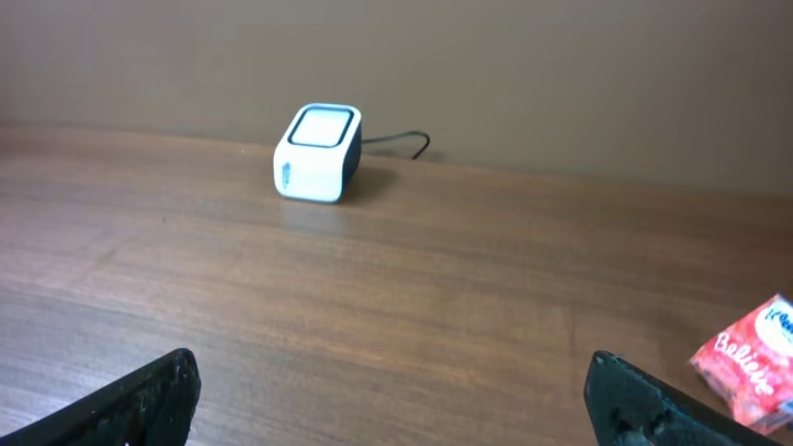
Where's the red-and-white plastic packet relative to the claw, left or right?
Right.
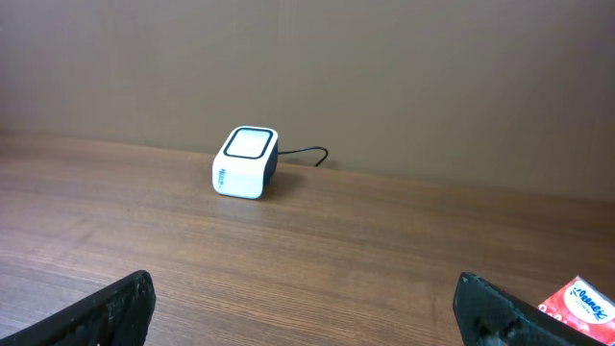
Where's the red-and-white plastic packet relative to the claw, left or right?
Right.
